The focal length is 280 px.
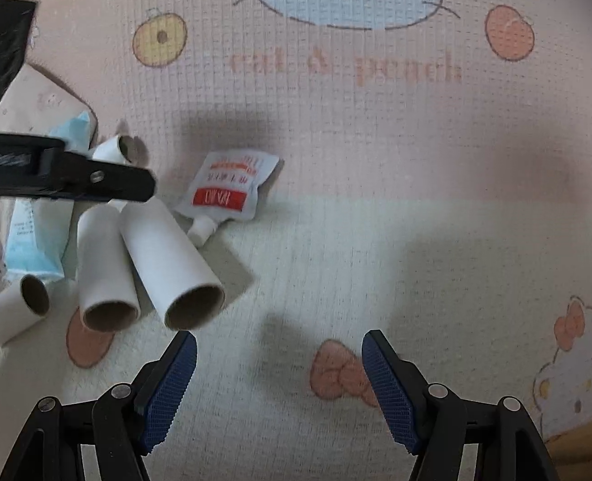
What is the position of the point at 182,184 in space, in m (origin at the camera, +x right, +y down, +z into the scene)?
(-0.105, -0.053, 0.247)

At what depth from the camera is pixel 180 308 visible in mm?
173

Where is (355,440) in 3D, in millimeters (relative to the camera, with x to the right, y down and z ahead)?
(34, 105, 121)

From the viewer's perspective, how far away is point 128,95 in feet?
0.80

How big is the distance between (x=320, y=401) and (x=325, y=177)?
173mm

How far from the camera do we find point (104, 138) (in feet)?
0.88

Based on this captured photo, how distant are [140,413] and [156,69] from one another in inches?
11.79

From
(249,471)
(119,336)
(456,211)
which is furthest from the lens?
(456,211)

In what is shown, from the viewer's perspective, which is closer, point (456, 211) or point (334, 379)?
point (334, 379)

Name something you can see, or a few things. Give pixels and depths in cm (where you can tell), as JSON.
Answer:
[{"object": "blue-and-white squeeze tube", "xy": [34, 238]}, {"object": "tubes", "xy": [173, 261], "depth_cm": 15.0}, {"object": "pouch", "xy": [226, 188], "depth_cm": 22.0}]

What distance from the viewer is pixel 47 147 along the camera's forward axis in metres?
0.07

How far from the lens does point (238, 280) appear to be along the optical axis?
0.614 feet

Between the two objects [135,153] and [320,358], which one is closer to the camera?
[320,358]

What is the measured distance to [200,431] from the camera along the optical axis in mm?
127

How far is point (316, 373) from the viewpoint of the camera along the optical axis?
147mm

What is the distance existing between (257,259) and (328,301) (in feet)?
0.19

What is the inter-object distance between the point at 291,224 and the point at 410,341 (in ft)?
0.39

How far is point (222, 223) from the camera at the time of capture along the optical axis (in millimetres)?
216
